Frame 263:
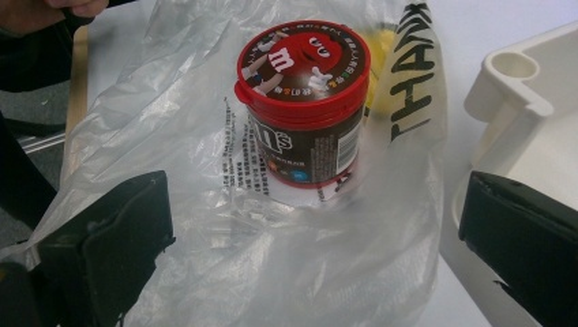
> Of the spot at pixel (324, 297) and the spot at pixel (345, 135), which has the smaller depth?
spot at pixel (324, 297)
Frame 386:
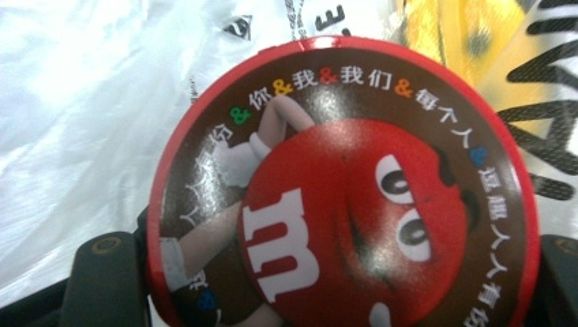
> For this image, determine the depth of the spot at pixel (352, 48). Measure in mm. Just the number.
66
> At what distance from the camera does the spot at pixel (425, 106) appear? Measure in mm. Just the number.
65
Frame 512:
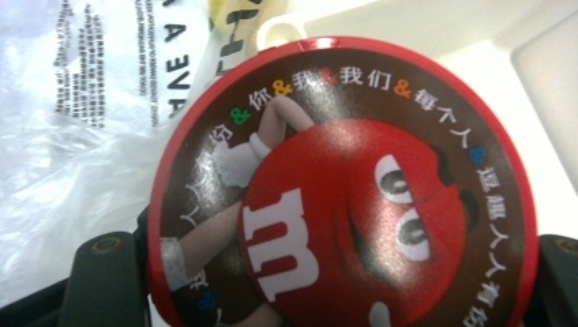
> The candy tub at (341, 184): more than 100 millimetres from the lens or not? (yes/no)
No.
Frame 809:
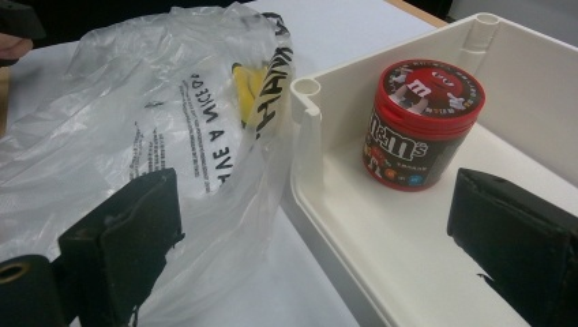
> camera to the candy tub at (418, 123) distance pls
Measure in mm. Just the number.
174
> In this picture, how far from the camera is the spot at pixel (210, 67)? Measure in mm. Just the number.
316
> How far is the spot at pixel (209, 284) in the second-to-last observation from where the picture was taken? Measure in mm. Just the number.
61
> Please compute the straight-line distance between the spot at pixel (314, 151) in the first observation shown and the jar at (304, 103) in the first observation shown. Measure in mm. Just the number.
33
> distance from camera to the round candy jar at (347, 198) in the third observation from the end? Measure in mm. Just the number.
63
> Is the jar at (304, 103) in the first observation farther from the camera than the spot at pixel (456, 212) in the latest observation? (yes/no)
Yes.
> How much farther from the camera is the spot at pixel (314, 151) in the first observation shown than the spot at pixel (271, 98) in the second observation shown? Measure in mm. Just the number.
84
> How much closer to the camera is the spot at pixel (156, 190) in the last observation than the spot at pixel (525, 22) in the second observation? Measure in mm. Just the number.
35
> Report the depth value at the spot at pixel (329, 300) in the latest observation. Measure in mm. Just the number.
179
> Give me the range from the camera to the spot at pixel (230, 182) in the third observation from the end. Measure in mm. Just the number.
65
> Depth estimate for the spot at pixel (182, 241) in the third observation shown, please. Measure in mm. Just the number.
61
